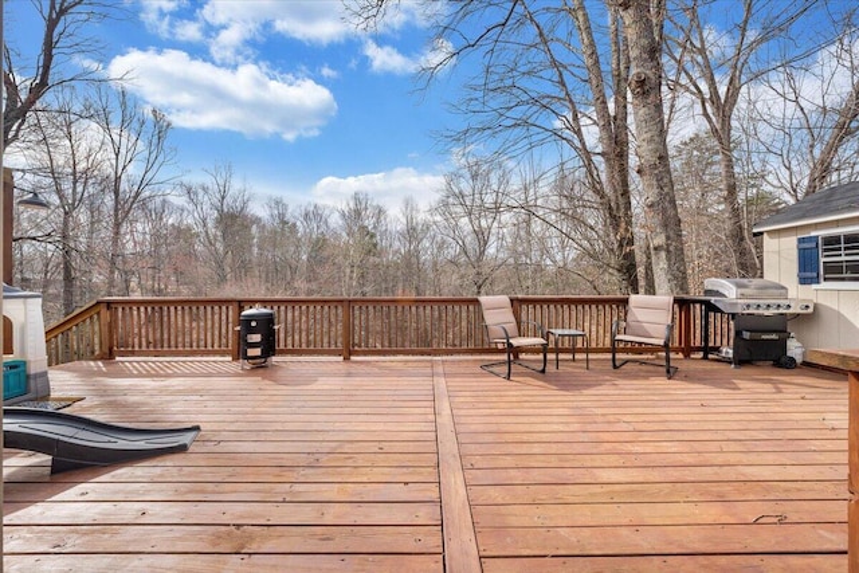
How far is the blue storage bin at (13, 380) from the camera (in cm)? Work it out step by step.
Edge pixels: (15, 359), (15, 398)
True span ≈ 34.0 cm
Span in the image = 398 - 359 = 39 px
Focal length ≈ 410 px
Distance = focal length * true span / span in the image = 410 * 34.0 / 39 = 357.4 cm
